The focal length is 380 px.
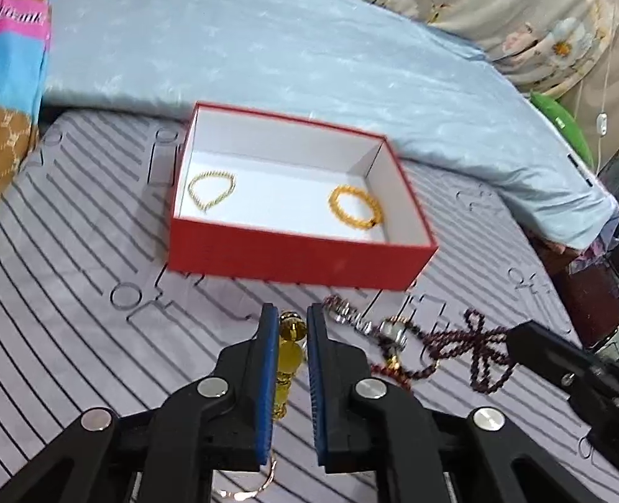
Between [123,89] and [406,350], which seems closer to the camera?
[406,350]

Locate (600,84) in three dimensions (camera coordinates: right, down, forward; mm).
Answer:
(1084, -572, 1004)

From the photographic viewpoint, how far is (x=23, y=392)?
0.649 feet

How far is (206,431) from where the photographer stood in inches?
2.68

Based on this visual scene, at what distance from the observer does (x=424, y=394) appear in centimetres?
30.5

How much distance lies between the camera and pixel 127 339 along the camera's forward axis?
258 mm

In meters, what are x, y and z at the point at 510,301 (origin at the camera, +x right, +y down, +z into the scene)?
(0.240, 0.064, 0.410)

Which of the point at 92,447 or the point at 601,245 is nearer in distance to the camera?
the point at 92,447

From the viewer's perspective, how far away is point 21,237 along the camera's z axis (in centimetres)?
26.9

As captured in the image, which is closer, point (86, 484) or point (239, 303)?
point (86, 484)

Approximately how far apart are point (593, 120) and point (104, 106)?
1548mm

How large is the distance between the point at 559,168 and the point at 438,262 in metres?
0.58

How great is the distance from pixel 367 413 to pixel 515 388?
1.121ft

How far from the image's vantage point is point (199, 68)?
489mm

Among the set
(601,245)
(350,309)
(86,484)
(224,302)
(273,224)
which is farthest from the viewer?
(601,245)

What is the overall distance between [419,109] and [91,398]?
65.0 cm

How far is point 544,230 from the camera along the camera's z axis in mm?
638

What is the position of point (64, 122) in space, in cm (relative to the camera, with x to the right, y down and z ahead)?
(-30.6, -15.5, 38.6)

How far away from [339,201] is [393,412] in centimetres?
37.8

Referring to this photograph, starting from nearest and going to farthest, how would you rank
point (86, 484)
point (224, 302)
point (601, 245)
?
point (86, 484) < point (224, 302) < point (601, 245)

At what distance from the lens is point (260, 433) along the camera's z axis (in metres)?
0.07

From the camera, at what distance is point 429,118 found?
2.037 feet

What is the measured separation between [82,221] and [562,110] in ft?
4.33
